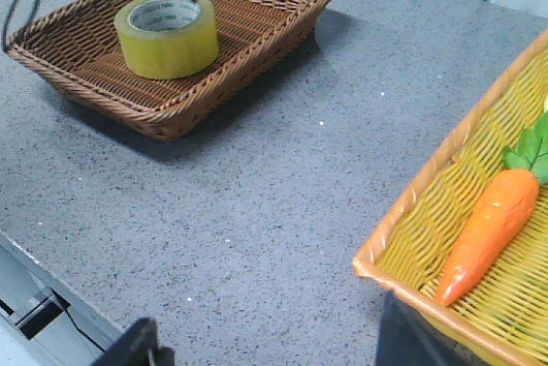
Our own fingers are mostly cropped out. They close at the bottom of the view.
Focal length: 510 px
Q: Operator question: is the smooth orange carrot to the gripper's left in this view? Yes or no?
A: no
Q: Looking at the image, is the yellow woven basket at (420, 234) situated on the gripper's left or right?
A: right
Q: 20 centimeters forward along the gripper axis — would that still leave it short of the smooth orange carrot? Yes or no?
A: yes
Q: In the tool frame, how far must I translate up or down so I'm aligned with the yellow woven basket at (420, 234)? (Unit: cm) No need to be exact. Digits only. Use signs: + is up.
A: -7
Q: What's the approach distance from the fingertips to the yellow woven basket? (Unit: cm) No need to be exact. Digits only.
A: 24
